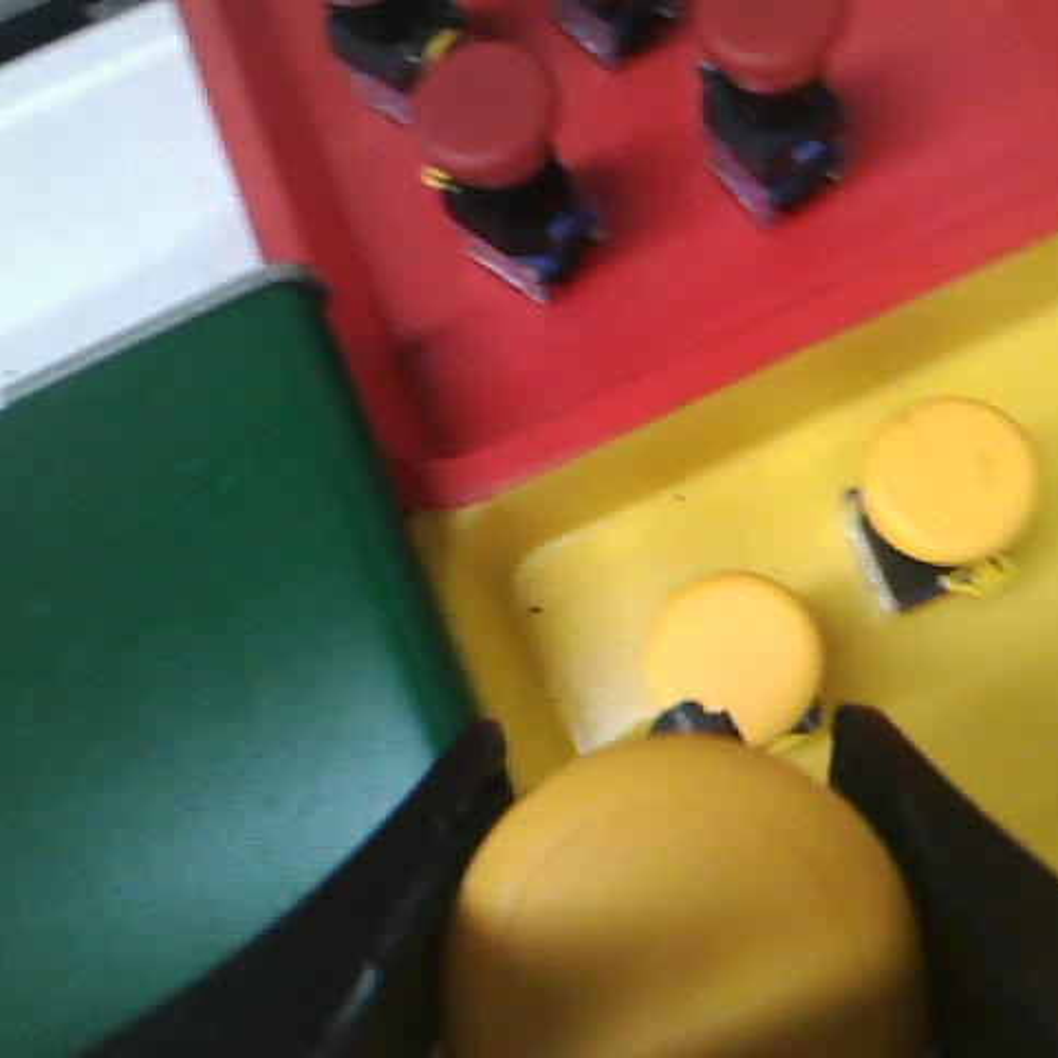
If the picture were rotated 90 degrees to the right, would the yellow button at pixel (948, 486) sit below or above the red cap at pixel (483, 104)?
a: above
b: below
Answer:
b
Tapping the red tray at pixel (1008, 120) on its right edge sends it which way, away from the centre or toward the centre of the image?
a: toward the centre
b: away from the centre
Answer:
a
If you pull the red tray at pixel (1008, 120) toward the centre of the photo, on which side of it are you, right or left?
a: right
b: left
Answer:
b
